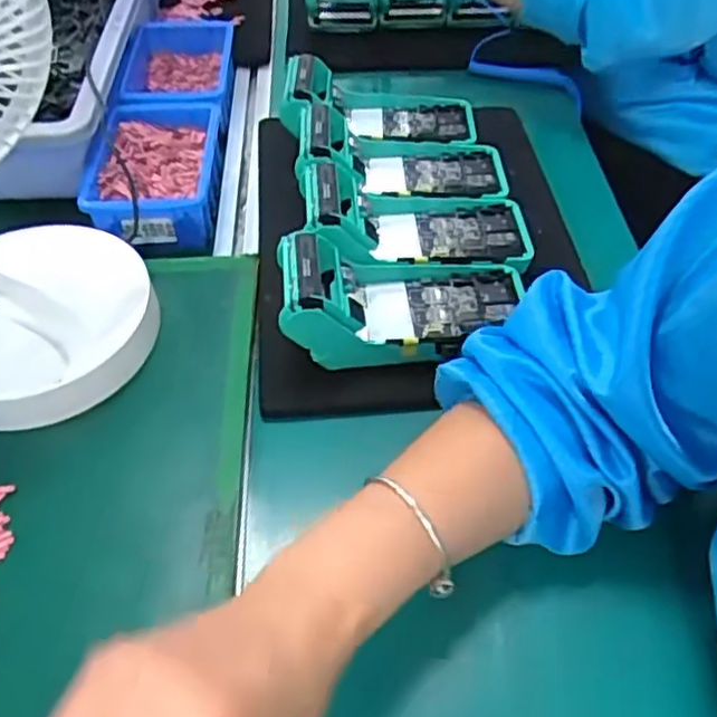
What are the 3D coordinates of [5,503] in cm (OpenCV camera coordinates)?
(-20.2, 8.3, 40.7)

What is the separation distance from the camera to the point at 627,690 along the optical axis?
0.36m

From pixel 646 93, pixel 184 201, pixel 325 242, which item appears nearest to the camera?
pixel 325 242

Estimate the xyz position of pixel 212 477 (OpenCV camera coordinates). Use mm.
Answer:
(-88, 72, 430)

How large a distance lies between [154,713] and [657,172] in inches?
31.54

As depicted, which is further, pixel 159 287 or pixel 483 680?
pixel 159 287

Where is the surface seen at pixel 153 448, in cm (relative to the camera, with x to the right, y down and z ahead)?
(-12.7, 5.6, 43.9)

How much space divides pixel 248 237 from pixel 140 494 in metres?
0.25

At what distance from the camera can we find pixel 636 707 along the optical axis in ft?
1.16

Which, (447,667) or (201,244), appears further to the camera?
(201,244)

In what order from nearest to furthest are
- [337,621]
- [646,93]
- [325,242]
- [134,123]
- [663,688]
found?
[337,621]
[663,688]
[325,242]
[134,123]
[646,93]

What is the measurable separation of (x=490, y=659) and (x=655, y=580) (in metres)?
0.10

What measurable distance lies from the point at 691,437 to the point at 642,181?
1.823ft

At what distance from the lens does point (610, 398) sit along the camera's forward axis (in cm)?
33.8

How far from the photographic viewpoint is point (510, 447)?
1.168ft

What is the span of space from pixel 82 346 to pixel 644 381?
1.158 feet

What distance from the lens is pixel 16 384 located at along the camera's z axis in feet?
1.44

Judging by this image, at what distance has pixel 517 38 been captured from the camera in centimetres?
75.6

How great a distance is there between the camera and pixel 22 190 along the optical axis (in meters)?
0.59

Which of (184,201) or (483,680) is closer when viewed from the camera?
(483,680)

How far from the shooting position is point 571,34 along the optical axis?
2.172 feet

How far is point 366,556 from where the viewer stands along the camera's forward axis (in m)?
0.32

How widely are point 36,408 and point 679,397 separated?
361mm
